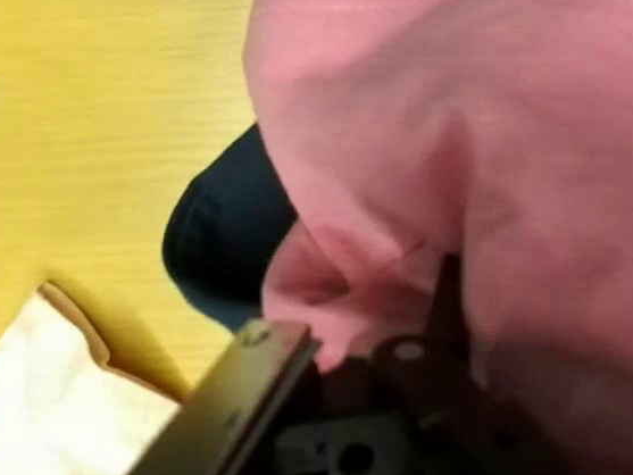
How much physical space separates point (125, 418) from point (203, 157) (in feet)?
0.467

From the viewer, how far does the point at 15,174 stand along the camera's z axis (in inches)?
17.76

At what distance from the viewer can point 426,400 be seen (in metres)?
0.104

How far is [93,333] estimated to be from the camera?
0.458m

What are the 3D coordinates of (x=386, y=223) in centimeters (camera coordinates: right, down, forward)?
(1.3, -0.3, 15.4)

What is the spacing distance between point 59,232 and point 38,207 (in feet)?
0.053

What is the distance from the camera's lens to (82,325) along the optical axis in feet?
1.503

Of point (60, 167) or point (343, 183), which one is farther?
point (60, 167)

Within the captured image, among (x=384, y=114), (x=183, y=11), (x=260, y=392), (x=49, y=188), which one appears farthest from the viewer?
(x=49, y=188)

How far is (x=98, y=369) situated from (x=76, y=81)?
0.478 feet

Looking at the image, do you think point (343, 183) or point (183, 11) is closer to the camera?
point (343, 183)

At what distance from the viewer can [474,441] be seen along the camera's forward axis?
0.094m

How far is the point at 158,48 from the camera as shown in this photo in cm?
41.4

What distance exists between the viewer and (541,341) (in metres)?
0.133

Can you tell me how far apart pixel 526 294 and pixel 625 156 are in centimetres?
2.9

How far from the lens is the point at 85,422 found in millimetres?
461

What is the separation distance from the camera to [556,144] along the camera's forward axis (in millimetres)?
136

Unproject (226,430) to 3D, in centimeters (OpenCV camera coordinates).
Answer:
(-1.0, 2.3, 10.3)

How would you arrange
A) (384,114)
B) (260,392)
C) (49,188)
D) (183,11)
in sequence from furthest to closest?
1. (49,188)
2. (183,11)
3. (384,114)
4. (260,392)

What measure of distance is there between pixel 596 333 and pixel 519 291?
14 millimetres

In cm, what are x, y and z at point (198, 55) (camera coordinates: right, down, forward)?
(-5.5, -8.7, 41.0)

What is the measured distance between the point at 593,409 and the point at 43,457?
0.392 metres
